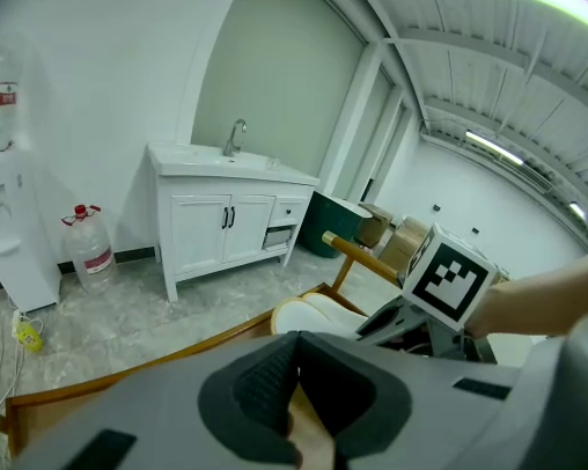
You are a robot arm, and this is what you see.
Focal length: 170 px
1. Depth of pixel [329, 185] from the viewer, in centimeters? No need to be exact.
217
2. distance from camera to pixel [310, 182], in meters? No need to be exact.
1.19
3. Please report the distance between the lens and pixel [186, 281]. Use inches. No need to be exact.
41
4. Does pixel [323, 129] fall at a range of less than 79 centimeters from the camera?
no
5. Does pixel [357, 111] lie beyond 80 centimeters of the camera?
yes
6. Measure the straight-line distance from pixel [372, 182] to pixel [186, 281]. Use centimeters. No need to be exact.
359
